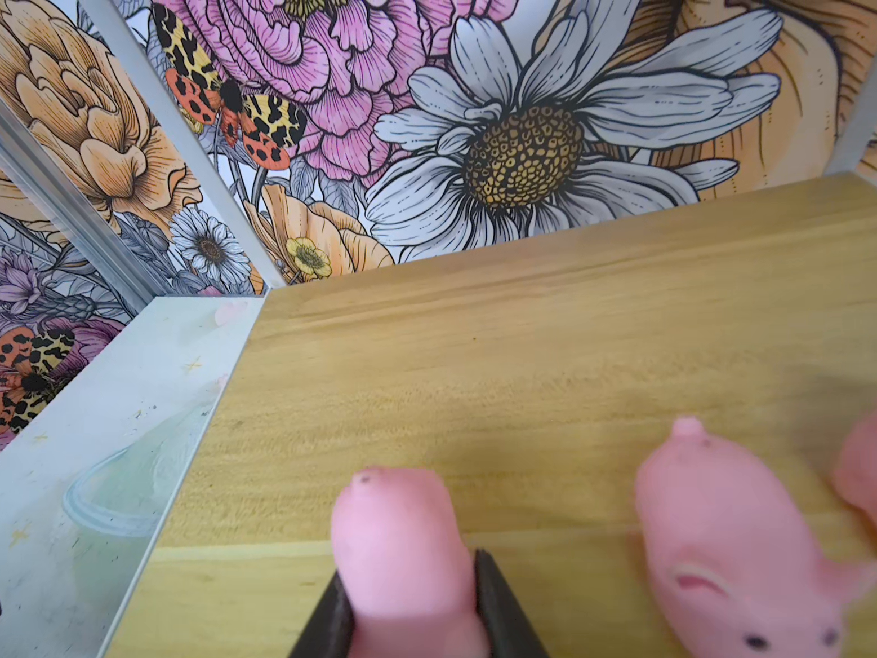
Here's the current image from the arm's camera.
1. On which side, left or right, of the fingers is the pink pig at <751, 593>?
right
